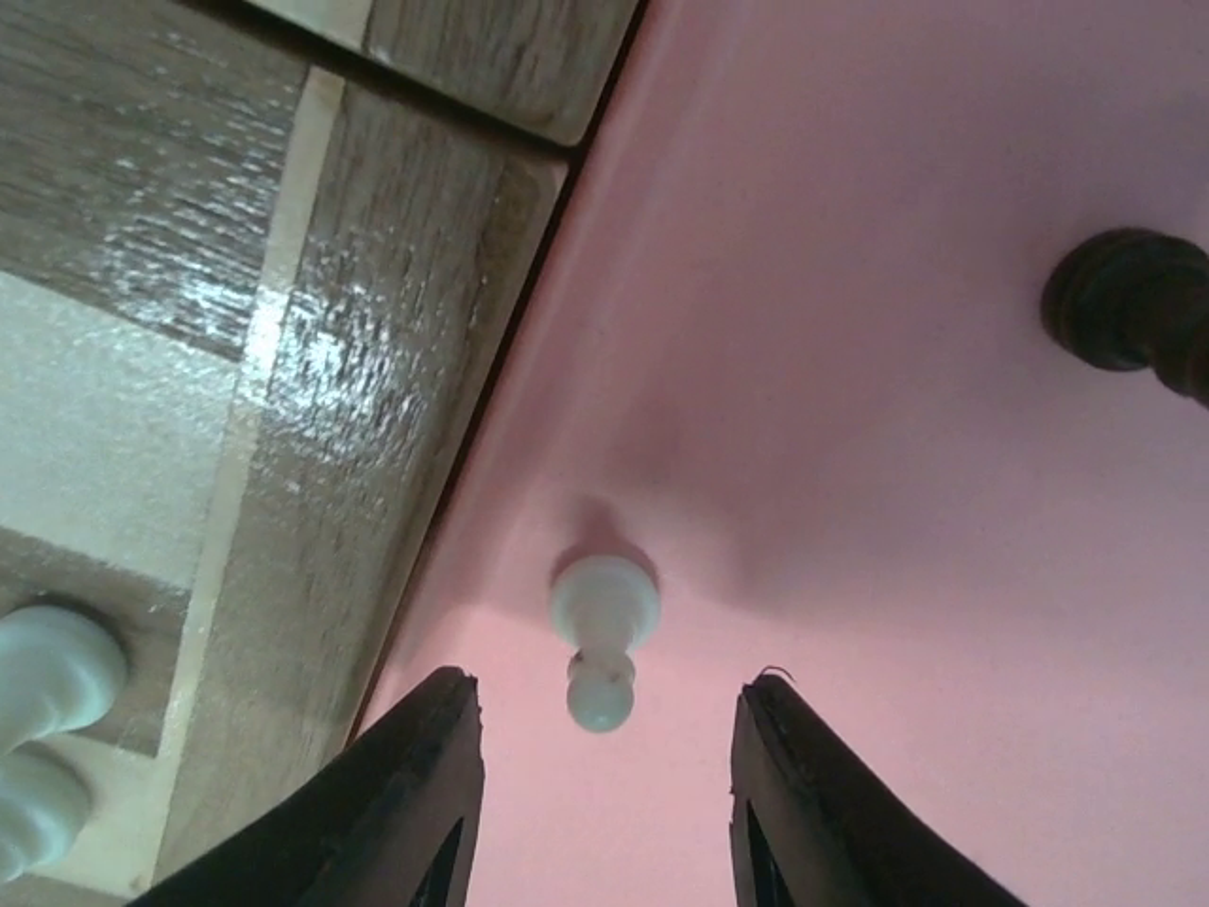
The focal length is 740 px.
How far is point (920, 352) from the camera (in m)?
0.090
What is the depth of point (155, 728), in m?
0.093
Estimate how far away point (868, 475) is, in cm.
9.8
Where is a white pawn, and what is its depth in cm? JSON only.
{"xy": [601, 599], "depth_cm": 10.1}
